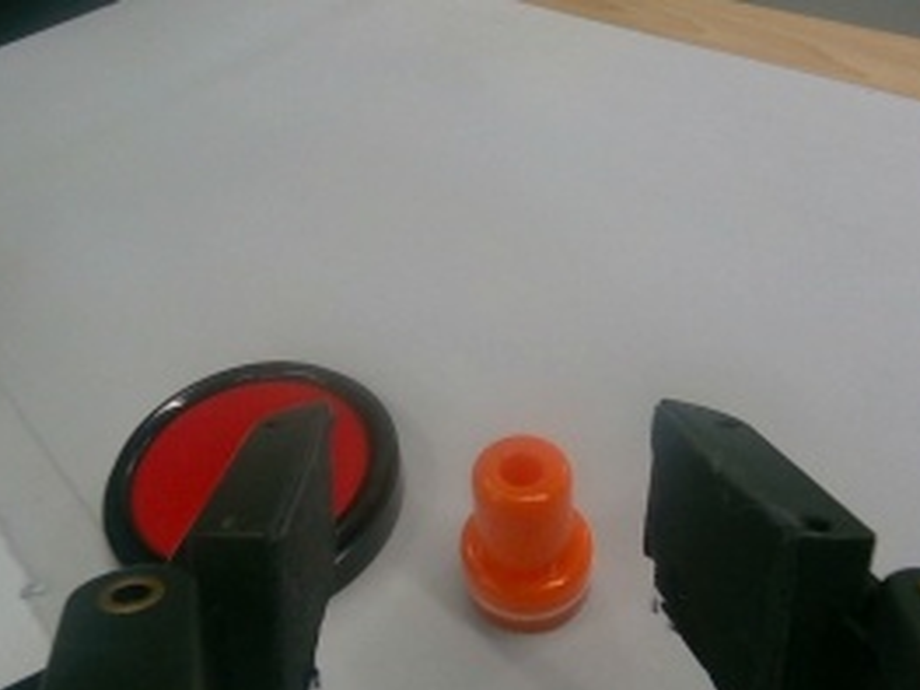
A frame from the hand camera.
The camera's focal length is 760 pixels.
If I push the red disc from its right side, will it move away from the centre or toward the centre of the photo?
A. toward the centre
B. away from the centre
B
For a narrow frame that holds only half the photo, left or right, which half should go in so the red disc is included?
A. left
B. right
A
